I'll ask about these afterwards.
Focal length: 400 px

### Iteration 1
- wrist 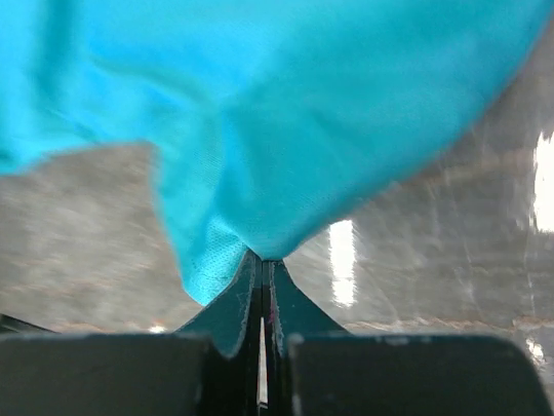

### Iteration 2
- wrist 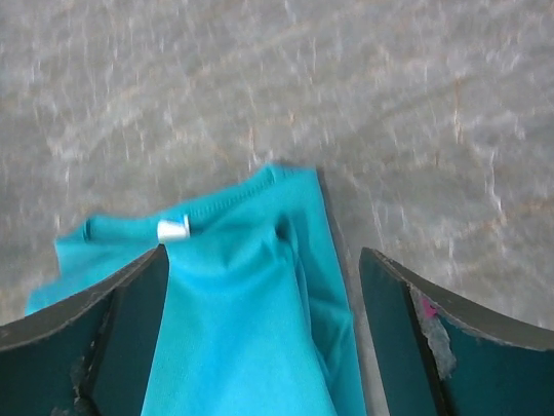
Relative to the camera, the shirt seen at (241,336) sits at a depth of 23.4 cm.
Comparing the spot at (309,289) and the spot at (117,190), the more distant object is the spot at (117,190).
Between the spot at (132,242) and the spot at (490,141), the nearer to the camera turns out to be the spot at (490,141).
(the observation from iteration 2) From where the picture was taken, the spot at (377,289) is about 12.8 cm away.

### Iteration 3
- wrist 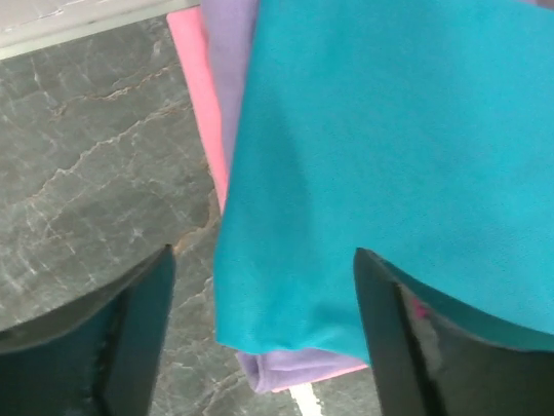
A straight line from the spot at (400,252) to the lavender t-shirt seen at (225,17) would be 15.6 cm long.
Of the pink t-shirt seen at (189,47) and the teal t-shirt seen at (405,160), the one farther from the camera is the pink t-shirt.
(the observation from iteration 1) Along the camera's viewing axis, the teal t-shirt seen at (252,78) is 20.0 cm out.
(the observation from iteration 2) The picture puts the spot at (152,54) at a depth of 33.2 cm.
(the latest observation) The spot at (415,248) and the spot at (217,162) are 12.4 cm apart.
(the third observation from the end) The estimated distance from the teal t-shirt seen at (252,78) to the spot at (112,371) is 18.5 cm.
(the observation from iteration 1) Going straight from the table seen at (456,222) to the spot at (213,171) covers 12.0 cm.
